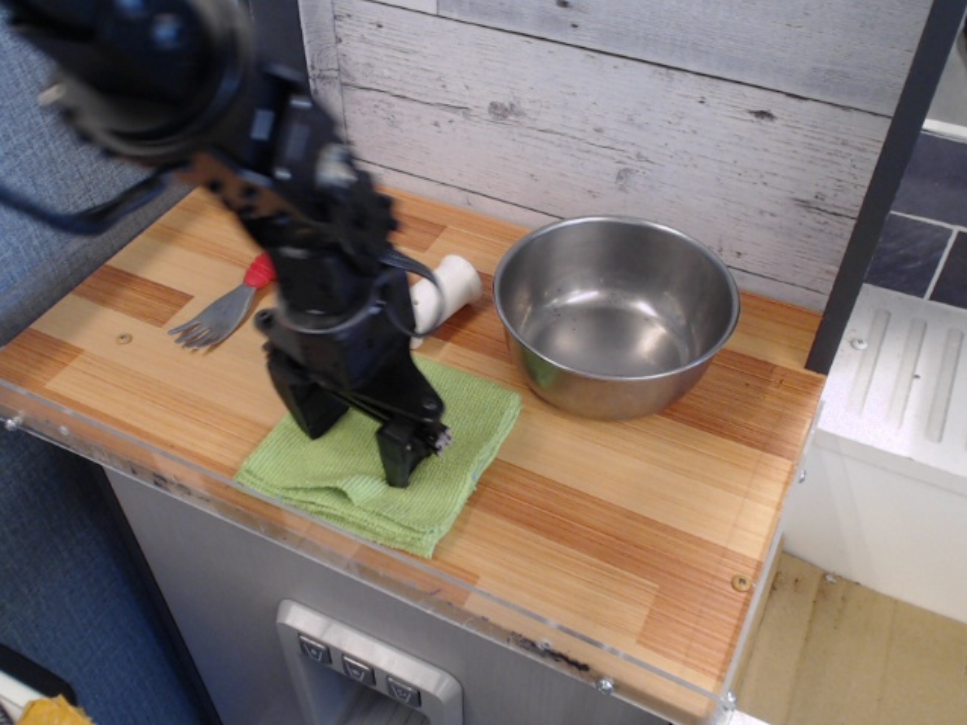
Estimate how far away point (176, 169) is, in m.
0.270
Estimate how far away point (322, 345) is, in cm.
37.0
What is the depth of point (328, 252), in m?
0.327
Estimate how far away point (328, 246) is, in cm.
32.7
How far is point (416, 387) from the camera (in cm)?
38.5
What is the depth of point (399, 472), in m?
0.409
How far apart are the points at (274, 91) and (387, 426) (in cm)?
16.5
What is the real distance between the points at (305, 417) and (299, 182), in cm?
17.8
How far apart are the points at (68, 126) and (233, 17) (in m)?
0.058
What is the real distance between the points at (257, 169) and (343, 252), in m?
0.062
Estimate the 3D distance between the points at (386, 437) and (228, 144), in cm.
16.9
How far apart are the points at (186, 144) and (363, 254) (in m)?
0.114
